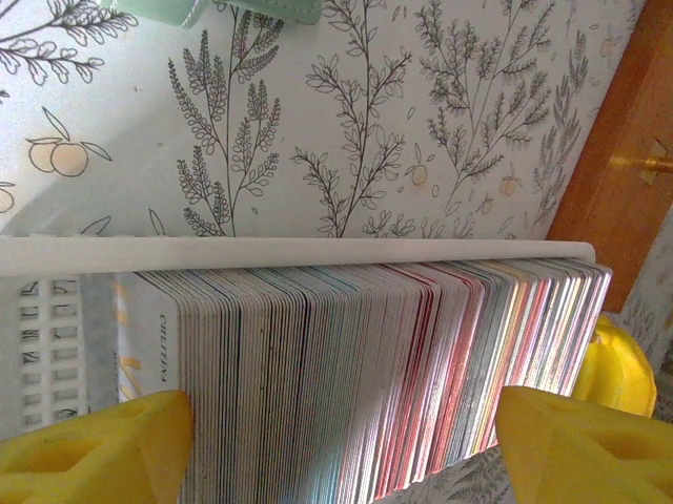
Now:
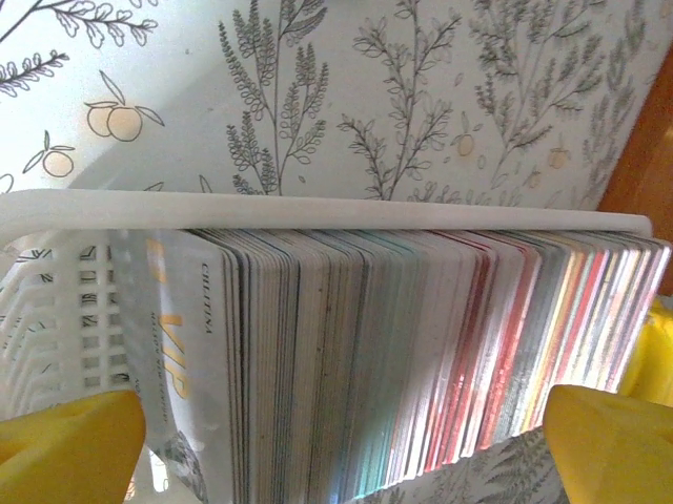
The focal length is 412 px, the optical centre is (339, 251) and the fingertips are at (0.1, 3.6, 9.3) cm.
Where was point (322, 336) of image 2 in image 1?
[265, 376]
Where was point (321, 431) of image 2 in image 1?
[266, 468]
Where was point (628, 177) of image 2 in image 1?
[576, 202]
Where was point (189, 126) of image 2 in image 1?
[138, 161]
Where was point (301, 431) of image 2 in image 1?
[245, 469]
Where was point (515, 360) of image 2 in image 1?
[464, 387]
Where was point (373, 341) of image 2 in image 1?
[318, 378]
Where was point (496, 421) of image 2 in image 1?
[447, 446]
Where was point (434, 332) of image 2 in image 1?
[380, 365]
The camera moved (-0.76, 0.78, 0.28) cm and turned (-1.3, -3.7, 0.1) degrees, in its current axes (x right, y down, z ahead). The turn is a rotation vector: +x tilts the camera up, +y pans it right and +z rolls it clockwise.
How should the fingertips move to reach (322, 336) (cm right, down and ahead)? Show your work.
In image 1: (265, 376)
Lens distortion: small
Without the rotation = (265, 376) rotated by (1.3, 3.7, -0.1) degrees = (293, 365)
Disparity in x = 293 − 322 = -29 px
Pixels from centre = 293 − 339 = -46 px
Depth = (focal length × move right − pixels from centre × move ahead) ÷ disparity = (412 × (-0.76) − (-46) × 0.28) ÷ (-29) = (-313.12 − (-12.88)) ÷ (-29) = -300.24 ÷ (-29) = 10.4 cm
Right of the camera = (x − centre x) × depth ÷ focal length = (322 − 339) × 10.4 ÷ 412 = -0.4 cm
Down from the camera = (y − centre y) × depth ÷ focal length = (336 − 251) × 10.4 ÷ 412 = 2.1 cm
Offset = (right, down, depth) − fingertips = (-0.4, 2.1, 10.4) − (0.1, 3.6, 9.3) = (-0.5, -1.5, 1.1) cm
Would closing now pinch that exact spot? maybe
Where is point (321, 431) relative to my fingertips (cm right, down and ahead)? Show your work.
In image 1: (266, 468)
Lens distortion: small
Without the rotation = (266, 468) rotated by (1.3, 3.7, -0.1) degrees = (294, 454)
Disparity in x = 294 − 321 = -27 px
Pixels from centre = 294 − 339 = -45 px
Depth = (focal length × move right − pixels from centre × move ahead) ÷ disparity = (412 × (-0.76) − (-45) × 0.28) ÷ (-27) = (-313.12 − (-12.6)) ÷ (-27) = -300.52 ÷ (-27) = 11.1 cm
Right of the camera = (x − centre x) × depth ÷ focal length = (321 − 339) × 11.1 ÷ 412 = -0.5 cm
Down from the camera = (y − centre y) × depth ÷ focal length = (431 − 251) × 11.1 ÷ 412 = 4.8 cm
Offset = (right, down, depth) − fingertips = (-0.5, 4.8, 11.1) − (0.1, 3.6, 9.3) = (-0.6, 1.2, 1.8) cm
Would closing now pinch that exact spot? no
